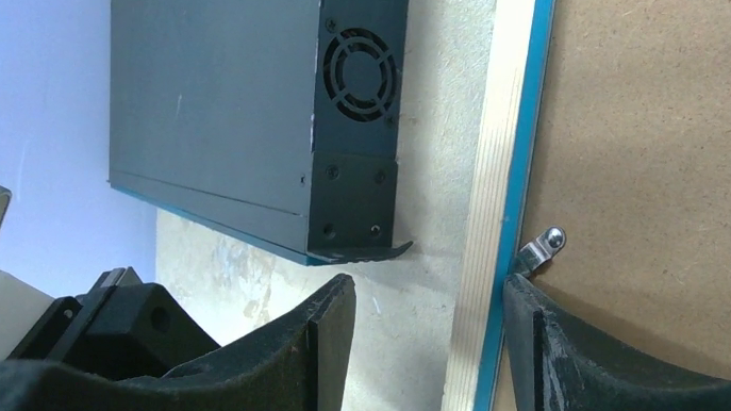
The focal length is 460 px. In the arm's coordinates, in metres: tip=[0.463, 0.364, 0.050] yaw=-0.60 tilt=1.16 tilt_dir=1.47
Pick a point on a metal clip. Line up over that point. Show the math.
Metal clip: pixel (548, 244)
Where the gripper would land: (464, 281)
Offset right in the picture ≈ 0.028 m
Offset up in the picture ≈ 0.012 m
Picture right, in the arm's axes = (cos(yaw), sin(yaw)) = (cos(-0.60), sin(-0.60)) = (0.825, -0.565)
Picture up, in the arm's axes = (-sin(yaw), cos(yaw)) = (0.565, 0.825)
Move = offset right × picture right + offset up × picture up = 0.028 × (0.825, -0.565) + 0.012 × (0.565, 0.825) = (0.030, -0.006) m
New position = tip + move = (0.463, 0.364) + (0.030, -0.006) = (0.493, 0.358) m
Length of the move = √(0.030² + (-0.006)²) = 0.031 m
Lined up to begin with (within 0.02 m)? 0.031 ≥ 0.02, so no
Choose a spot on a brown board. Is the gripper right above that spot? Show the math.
Brown board: pixel (704, 169)
Where the gripper would land: (464, 281)
Offset right in the picture ≈ 0.073 m
Offset up in the picture ≈ 0.030 m
Picture right, in the arm's axes = (cos(yaw), sin(yaw)) = (cos(-0.60), sin(-0.60)) = (0.825, -0.565)
Picture up, in the arm's axes = (-sin(yaw), cos(yaw)) = (0.565, 0.825)
Move = offset right × picture right + offset up × picture up = 0.073 × (0.825, -0.565) + 0.030 × (0.565, 0.825) = (0.077, -0.016) m
New position = tip + move = (0.463, 0.364) + (0.077, -0.016) = (0.540, 0.348) m
Length of the move = √(0.077² + (-0.016)²) = 0.079 m
Lined up (within 0.02 m)? 0.079 ≥ 0.02, so no
